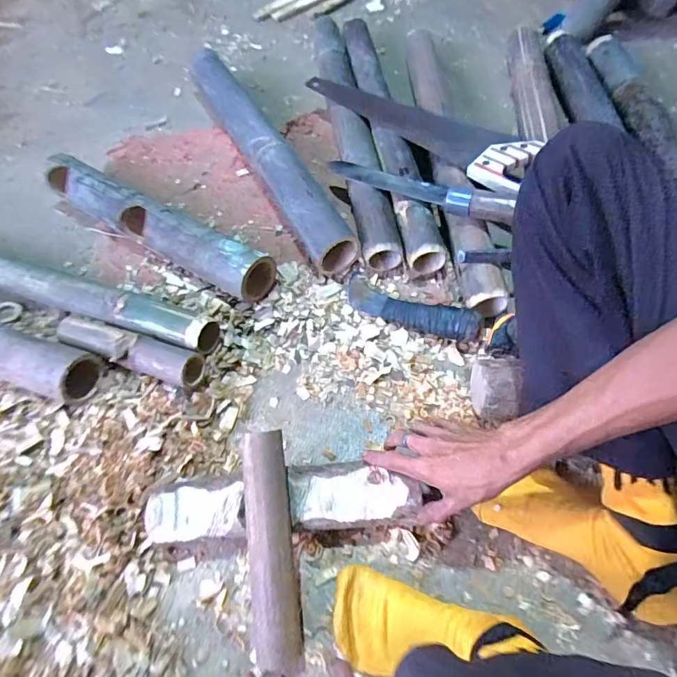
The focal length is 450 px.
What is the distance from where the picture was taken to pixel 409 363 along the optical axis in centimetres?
61.8

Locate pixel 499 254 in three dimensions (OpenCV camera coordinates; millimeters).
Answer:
(215, -112, 599)

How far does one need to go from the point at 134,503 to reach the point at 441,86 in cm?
83.3

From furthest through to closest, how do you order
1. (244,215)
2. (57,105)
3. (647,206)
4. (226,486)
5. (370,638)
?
(57,105) → (244,215) → (226,486) → (370,638) → (647,206)

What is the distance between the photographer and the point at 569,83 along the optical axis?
78.1 centimetres

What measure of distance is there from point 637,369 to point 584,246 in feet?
0.348

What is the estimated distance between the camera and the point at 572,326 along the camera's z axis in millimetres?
413

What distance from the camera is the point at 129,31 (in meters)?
1.095

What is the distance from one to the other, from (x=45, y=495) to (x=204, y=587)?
0.754 ft

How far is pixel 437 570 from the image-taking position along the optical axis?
0.504 meters

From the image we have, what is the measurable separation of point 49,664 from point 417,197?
72.9cm

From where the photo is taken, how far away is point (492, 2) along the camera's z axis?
990 mm

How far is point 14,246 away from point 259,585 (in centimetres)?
71.9

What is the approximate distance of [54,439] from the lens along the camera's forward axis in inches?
23.20

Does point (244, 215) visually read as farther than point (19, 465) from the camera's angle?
Yes

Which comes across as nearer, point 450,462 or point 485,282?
point 450,462

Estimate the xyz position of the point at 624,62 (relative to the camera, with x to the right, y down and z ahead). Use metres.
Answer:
(0.508, -0.491, 0.797)

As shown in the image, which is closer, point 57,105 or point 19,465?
point 19,465

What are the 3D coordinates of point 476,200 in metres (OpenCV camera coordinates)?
(0.193, -0.194, 0.630)

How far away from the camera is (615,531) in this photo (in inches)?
16.65

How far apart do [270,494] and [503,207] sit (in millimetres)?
478

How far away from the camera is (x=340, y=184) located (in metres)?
0.771

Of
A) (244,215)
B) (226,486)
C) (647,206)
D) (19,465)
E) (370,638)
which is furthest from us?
(244,215)
